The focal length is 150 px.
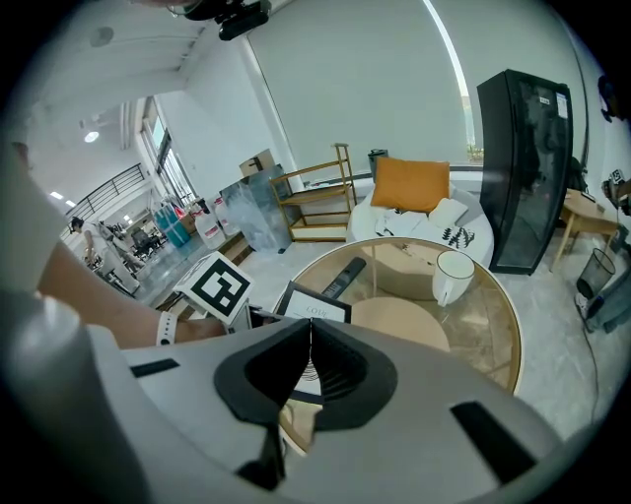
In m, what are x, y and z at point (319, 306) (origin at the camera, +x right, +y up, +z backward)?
(0.008, -0.118, -0.291)

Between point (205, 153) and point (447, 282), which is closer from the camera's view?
point (447, 282)

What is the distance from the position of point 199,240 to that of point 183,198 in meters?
2.583

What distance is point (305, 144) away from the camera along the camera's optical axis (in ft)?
4.523

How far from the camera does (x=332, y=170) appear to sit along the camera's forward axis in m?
1.560

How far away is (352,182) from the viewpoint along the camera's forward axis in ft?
3.903

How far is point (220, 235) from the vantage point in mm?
1739

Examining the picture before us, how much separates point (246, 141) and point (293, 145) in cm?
53.4

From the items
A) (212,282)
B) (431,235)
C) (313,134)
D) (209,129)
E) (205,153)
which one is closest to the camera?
(212,282)

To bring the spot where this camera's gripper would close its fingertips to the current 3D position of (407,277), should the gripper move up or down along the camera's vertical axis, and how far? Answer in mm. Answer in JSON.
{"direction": "down", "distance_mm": 52}

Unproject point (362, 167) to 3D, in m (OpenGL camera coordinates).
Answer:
(0.451, 0.794, -1.325)

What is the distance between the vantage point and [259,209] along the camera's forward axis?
1226 mm

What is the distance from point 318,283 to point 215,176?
8.126 feet

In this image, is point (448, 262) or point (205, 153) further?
point (205, 153)

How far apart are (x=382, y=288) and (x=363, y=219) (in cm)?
51.9

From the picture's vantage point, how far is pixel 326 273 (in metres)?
0.521

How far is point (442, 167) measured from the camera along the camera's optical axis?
0.758 meters

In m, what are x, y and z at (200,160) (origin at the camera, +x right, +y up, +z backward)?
(-1.876, 1.429, -1.856)

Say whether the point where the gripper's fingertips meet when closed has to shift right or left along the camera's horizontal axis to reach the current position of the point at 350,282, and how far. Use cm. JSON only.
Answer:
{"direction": "right", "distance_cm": 9.8}

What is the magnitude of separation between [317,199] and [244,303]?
112.0 centimetres

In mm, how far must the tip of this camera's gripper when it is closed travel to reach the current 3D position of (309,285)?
394

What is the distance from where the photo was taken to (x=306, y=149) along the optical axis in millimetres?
1411

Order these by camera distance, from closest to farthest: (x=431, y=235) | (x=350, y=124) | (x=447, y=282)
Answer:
(x=447, y=282) → (x=431, y=235) → (x=350, y=124)

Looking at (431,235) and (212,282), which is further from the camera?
(431,235)

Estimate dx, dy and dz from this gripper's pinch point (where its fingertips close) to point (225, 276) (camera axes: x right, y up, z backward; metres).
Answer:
(-0.101, 0.020, -0.053)

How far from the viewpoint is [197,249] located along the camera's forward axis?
1.755 meters

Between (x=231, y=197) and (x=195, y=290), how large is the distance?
144.1 cm
